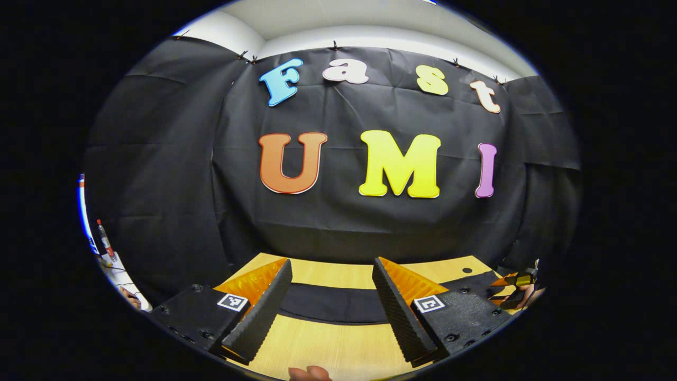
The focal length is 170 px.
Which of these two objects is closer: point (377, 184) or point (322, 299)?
point (322, 299)

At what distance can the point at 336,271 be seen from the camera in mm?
631

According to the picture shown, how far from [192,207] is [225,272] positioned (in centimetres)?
46.3

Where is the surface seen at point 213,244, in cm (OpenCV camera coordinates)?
(-66.4, 31.0, 68.4)

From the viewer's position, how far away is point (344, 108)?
68.0 centimetres

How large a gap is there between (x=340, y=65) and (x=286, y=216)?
0.94 meters

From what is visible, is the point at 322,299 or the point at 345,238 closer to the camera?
the point at 322,299

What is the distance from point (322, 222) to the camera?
27.28 inches

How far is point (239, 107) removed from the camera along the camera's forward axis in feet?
2.32

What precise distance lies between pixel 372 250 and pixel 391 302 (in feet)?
2.10

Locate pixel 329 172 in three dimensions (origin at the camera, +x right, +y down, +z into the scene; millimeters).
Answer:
(-34, -98, 682)

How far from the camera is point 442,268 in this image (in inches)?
22.89

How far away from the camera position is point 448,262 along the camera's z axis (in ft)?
2.04

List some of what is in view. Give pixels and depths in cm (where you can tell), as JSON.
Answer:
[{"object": "person", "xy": [309, 372]}, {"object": "jeans", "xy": [333, 304], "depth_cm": 42.4}, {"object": "counter", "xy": [328, 344]}]

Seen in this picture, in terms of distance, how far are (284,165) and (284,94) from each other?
0.46 metres

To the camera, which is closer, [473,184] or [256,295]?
[256,295]

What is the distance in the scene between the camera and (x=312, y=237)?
0.70m

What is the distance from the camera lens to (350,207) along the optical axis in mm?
672
